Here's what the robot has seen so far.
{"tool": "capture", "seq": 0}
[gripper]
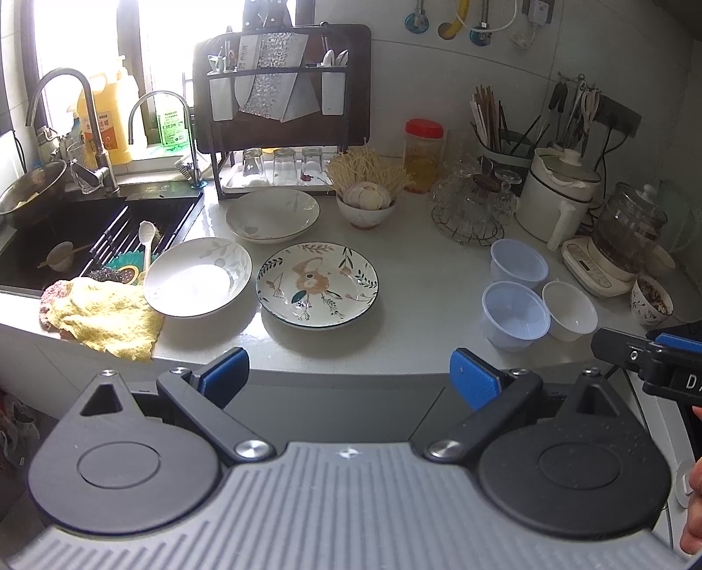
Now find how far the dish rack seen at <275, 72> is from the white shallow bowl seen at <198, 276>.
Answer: ~40.4 cm
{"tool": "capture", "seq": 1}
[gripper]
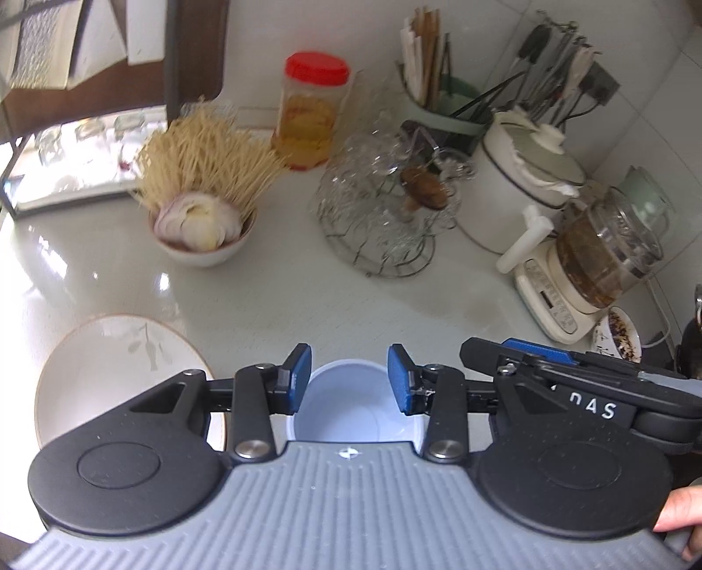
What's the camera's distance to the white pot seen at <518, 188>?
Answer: ~40.6 cm
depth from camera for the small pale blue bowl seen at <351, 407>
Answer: ~31.2 cm
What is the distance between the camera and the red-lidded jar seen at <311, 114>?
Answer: ~42.3 cm
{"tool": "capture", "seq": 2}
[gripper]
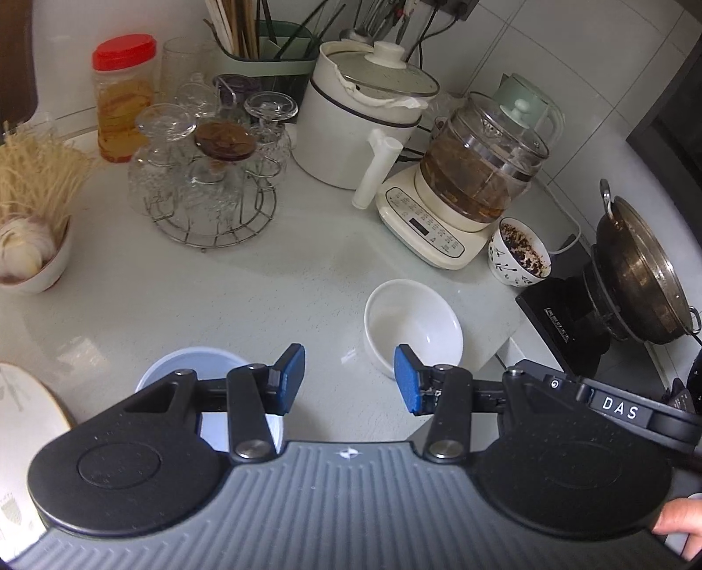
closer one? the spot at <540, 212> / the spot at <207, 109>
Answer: the spot at <207, 109>
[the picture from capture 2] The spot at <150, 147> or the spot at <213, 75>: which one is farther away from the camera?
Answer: the spot at <213, 75>
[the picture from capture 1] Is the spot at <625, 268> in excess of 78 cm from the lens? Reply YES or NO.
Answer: NO
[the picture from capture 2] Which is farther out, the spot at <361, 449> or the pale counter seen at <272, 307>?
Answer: the pale counter seen at <272, 307>
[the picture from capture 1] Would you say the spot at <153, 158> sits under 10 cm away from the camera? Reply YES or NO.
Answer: NO
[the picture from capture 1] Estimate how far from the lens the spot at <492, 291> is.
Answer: ~46.0 cm
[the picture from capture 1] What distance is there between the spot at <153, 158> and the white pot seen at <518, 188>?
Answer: ~45.4 cm
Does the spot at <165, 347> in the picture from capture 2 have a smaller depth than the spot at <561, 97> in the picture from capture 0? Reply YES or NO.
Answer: YES
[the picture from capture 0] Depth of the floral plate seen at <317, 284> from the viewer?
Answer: ~51.7 cm
